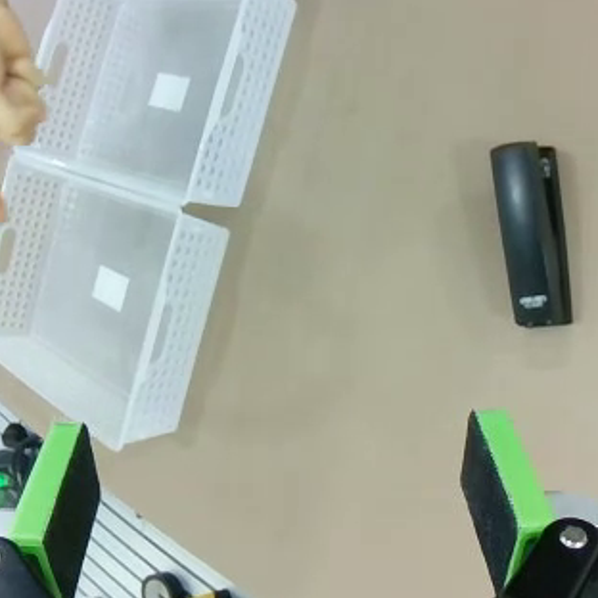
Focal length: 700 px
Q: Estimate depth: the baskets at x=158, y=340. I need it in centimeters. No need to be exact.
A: about 56 cm
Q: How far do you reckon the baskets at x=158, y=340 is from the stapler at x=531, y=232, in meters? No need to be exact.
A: about 0.31 m
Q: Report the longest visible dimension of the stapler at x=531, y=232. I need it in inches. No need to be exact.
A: about 4 in
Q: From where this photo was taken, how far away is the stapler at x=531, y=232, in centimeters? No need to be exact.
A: about 40 cm
